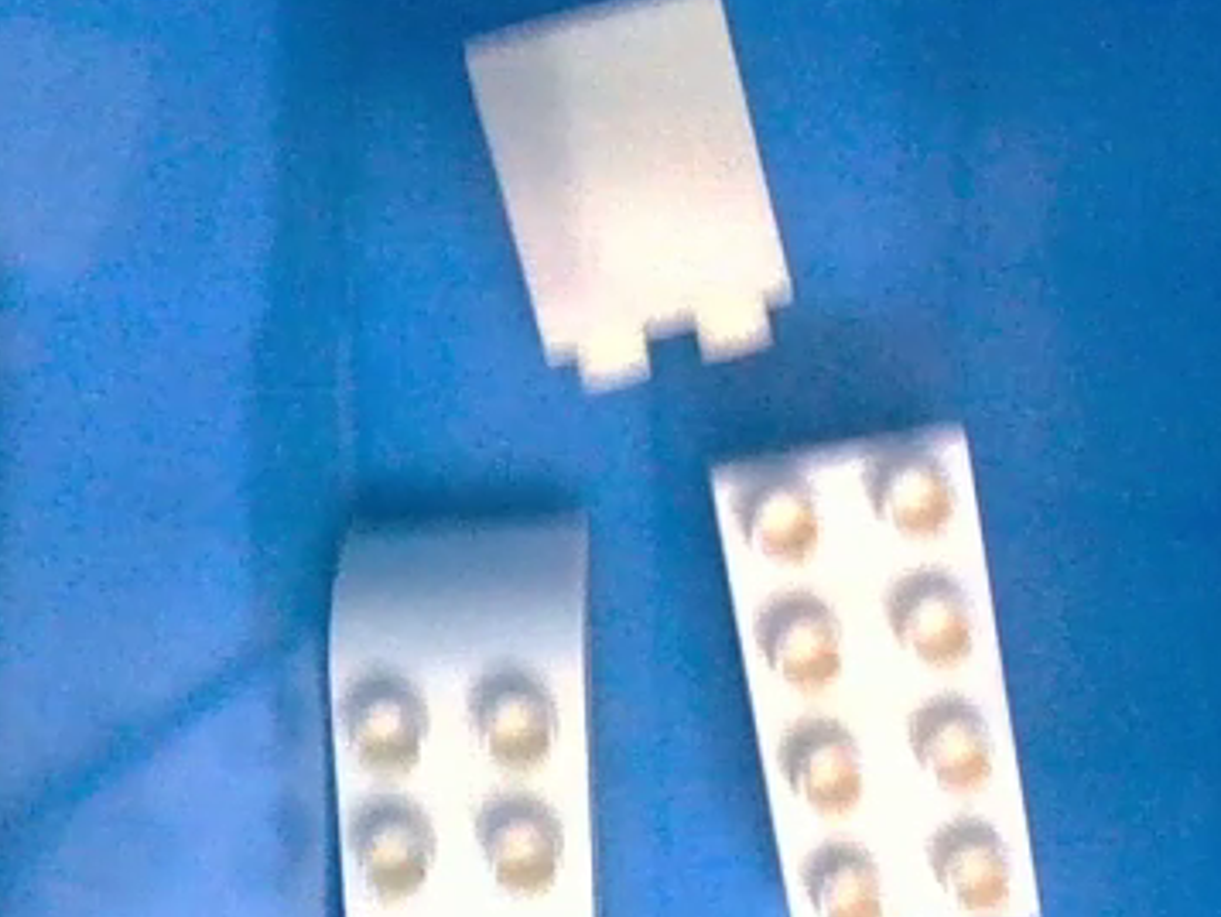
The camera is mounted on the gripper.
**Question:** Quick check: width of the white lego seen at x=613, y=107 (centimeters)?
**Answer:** 3.1

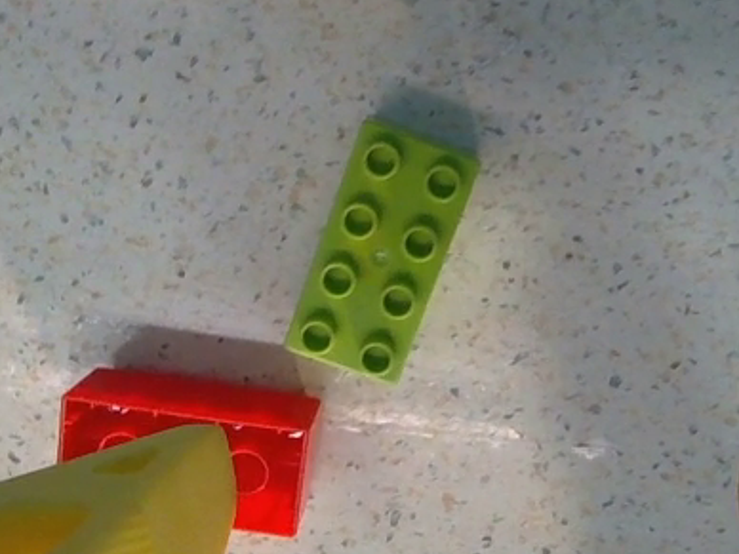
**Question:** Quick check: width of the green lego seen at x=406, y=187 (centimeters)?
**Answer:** 3.0

